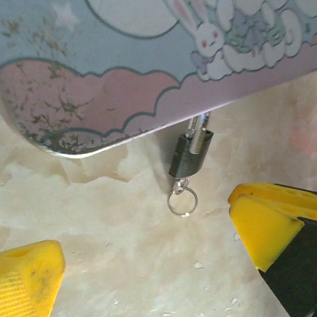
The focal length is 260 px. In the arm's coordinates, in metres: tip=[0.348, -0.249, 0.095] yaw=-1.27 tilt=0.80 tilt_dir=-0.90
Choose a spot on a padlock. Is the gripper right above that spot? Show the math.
Padlock: at (190, 153)
Where the gripper would land: (98, 200)
Error right in the image ≈ 0.049 m
Error up in the image ≈ 0.026 m
Image right, in the arm's axes = (cos(yaw), sin(yaw)) = (cos(-1.27), sin(-1.27)) = (0.296, -0.955)
Image up, in the arm's axes = (-sin(yaw), cos(yaw)) = (0.955, 0.296)
Move = error right * image right + error up * image up = 0.049 * (0.296, -0.955) + 0.026 * (0.955, 0.296) = (0.039, -0.039) m
New position = tip + move = (0.348, -0.249) + (0.039, -0.039) = (0.387, -0.288) m
Distance to move = sqrt(0.039^2 + (-0.039)^2) = 0.055 m
Lined up (within 0.02 m)? 0.055 >= 0.02, so no
